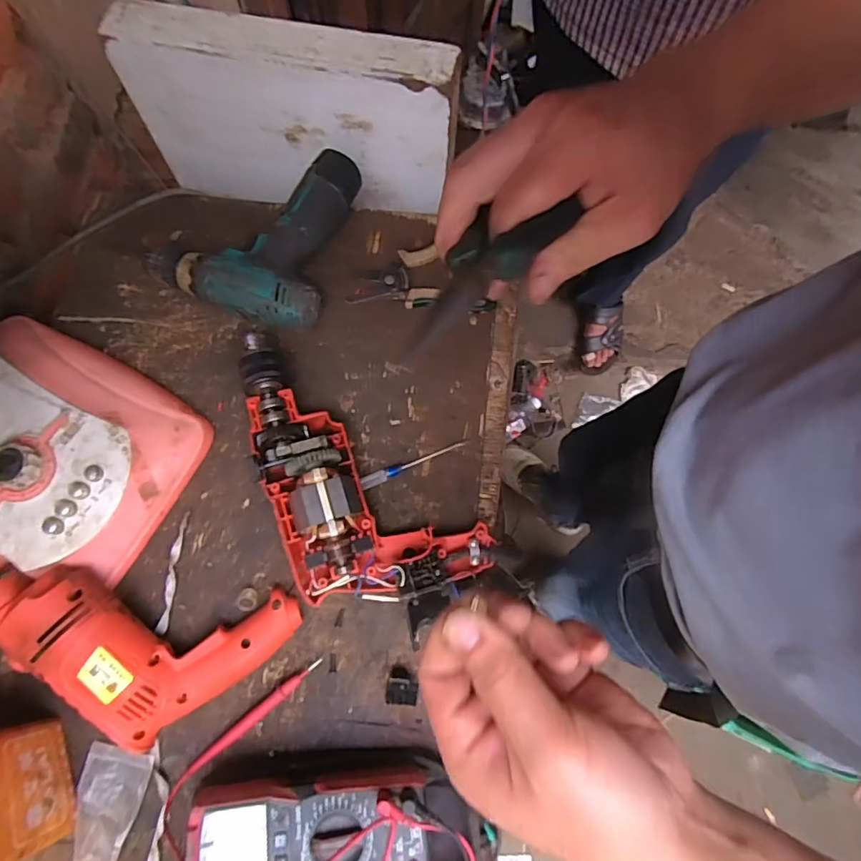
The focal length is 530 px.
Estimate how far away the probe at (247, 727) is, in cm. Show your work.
Edge pixels: (169, 791), (321, 657)
Actual size ≈ 17.8 cm
Apparent size = √((321 − 169)² + (791 − 657)²) = 203 px
Distance from the camera = focal length × actual size / apparent size = 530 × 17.8 / 203 = 46.5 cm
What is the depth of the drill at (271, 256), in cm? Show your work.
Edge pixels: (165, 282), (358, 167)
Actual size ≈ 23.9 cm
Apparent size = √((358 − 165)² + (282 − 167)²) = 225 px
Distance from the camera = focal length × actual size / apparent size = 530 × 23.9 / 225 = 56.3 cm
